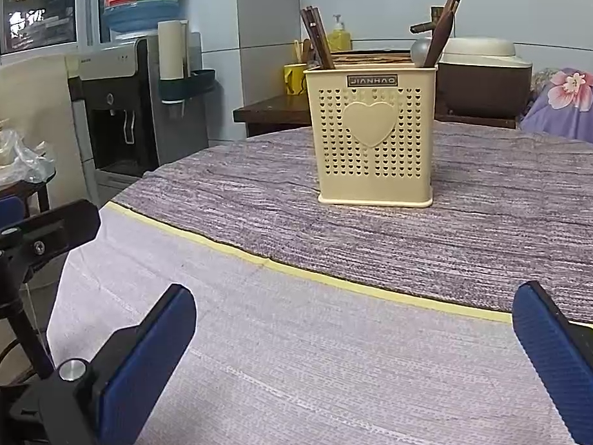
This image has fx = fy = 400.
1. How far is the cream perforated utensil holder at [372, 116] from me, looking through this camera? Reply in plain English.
In camera coordinates, the cream perforated utensil holder at [372, 116] has a depth of 0.42 meters.
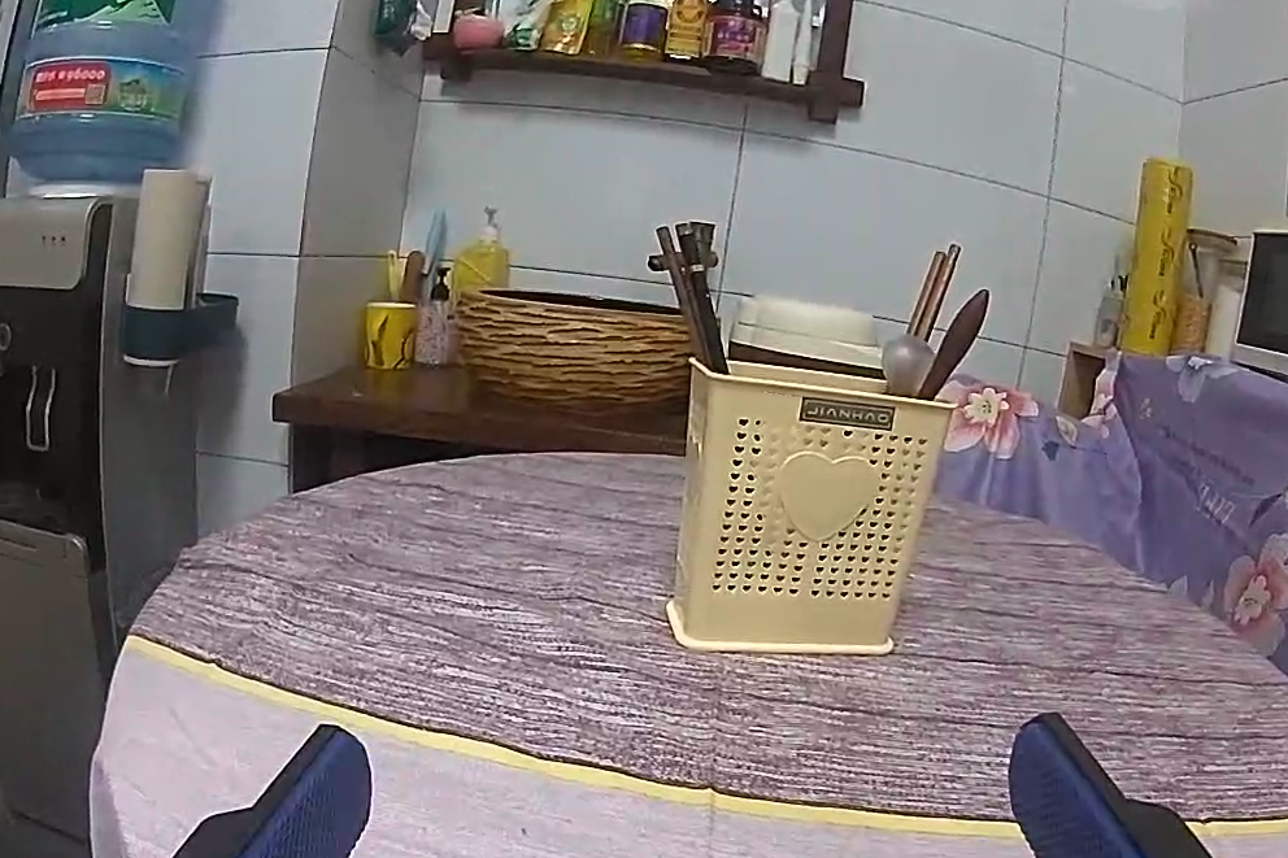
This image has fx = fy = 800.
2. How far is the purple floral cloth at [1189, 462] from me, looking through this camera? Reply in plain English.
In camera coordinates, the purple floral cloth at [1189, 462] has a depth of 1.00 meters.
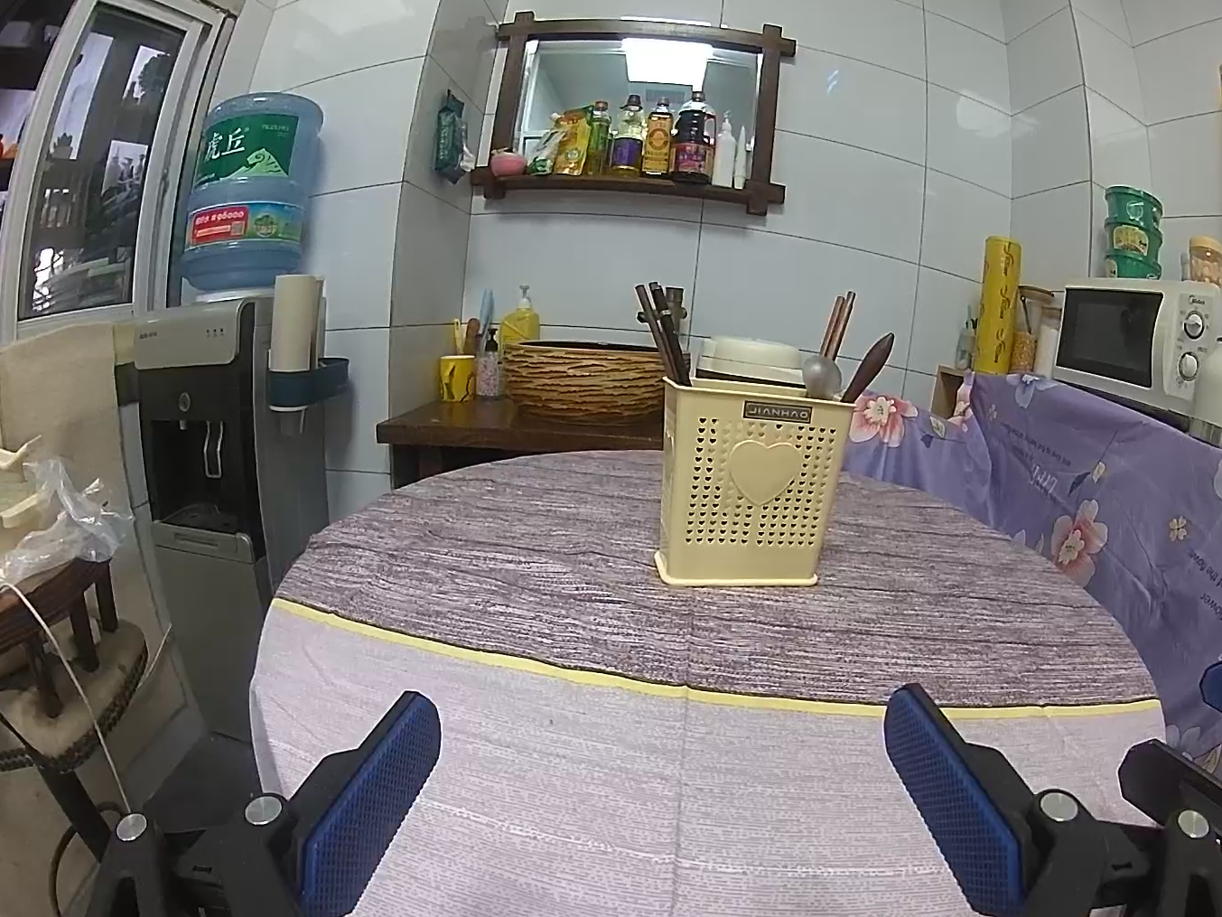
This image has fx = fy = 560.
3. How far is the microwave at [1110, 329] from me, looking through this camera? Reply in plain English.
In camera coordinates, the microwave at [1110, 329] has a depth of 0.77 meters.
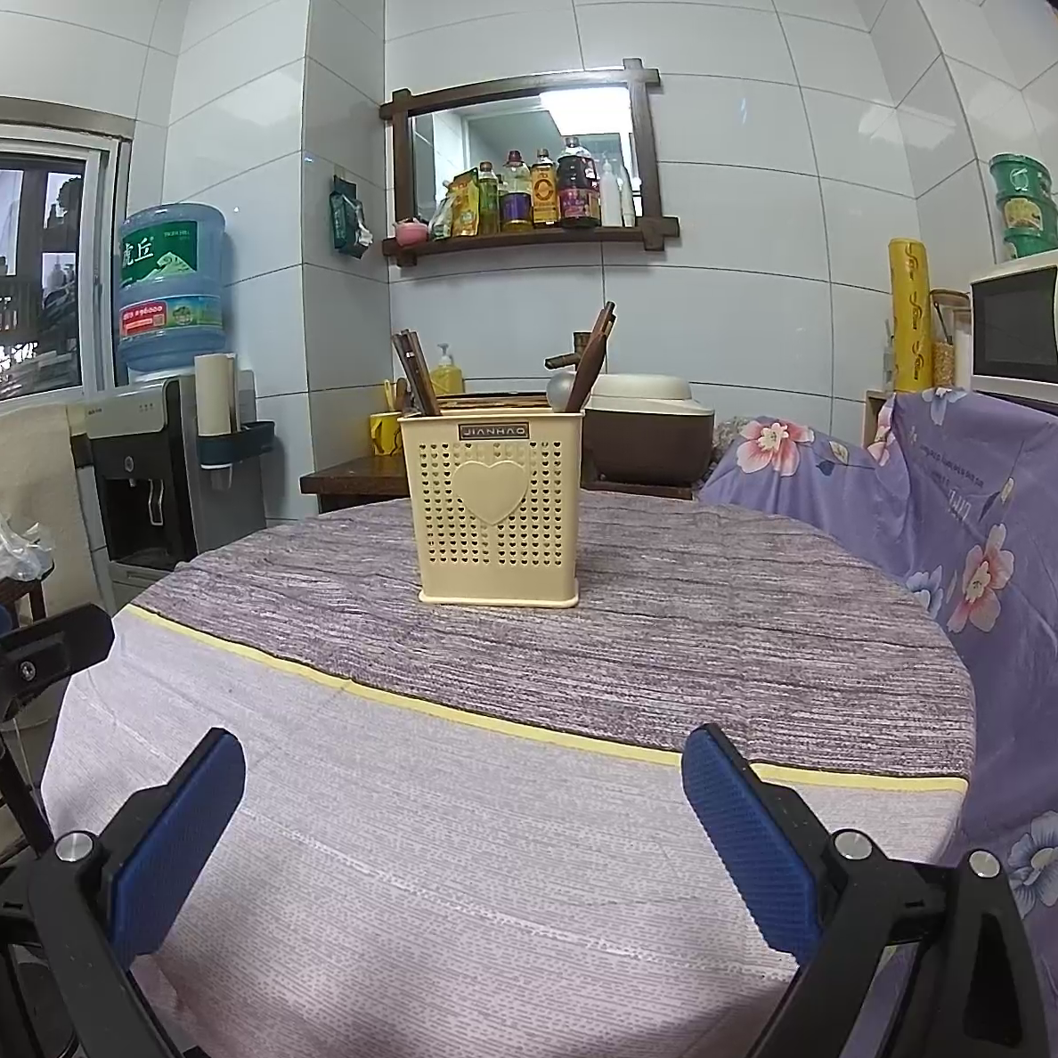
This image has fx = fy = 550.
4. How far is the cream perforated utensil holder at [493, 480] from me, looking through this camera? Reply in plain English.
In camera coordinates, the cream perforated utensil holder at [493, 480] has a depth of 0.41 meters.
